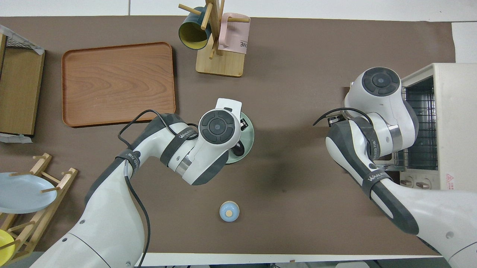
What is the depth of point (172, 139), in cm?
52.1
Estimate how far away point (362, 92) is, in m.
0.512
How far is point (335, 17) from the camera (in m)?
0.888
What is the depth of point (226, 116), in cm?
50.1
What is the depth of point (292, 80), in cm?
87.6
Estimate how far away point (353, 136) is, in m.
0.515
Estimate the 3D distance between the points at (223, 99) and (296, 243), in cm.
51.8
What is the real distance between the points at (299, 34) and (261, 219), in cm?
64.0
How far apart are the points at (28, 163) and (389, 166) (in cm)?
117.3
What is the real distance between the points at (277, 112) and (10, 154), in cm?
89.5
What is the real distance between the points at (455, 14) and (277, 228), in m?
0.964
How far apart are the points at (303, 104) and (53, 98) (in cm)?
84.0
